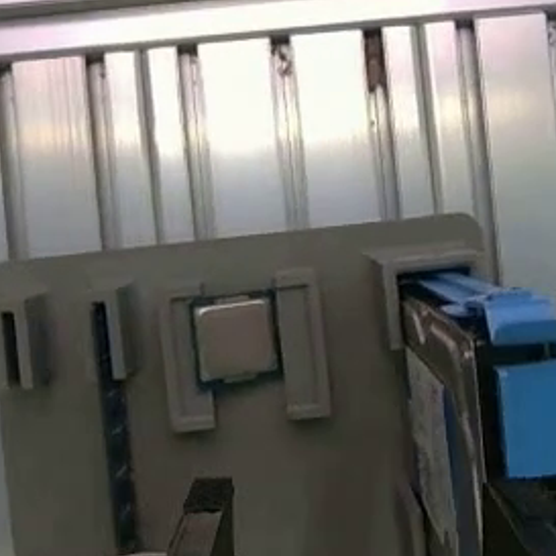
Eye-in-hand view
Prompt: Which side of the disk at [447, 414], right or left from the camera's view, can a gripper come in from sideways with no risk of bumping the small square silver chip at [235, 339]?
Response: right

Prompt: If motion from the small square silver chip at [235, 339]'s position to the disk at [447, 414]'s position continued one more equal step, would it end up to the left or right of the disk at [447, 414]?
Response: right

